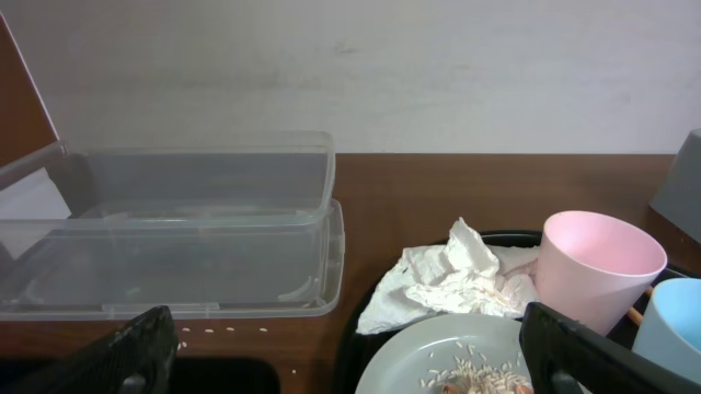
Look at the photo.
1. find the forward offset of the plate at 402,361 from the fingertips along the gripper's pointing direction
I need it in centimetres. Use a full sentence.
Only counting the approach direction, the plate is forward of the fingertip plane by 11.0 cm.
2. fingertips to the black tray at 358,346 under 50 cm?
Yes
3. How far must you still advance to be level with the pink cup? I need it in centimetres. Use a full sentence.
The along-axis distance from the fingertips to the pink cup works out to 15.1 cm.
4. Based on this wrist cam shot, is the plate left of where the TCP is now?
No
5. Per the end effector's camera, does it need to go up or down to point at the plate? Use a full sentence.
To be aimed dead at the plate, I should move in my camera view down.
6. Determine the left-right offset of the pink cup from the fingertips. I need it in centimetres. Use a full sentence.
Compared with the fingertips, the pink cup sits off to the side by 21.1 cm right.
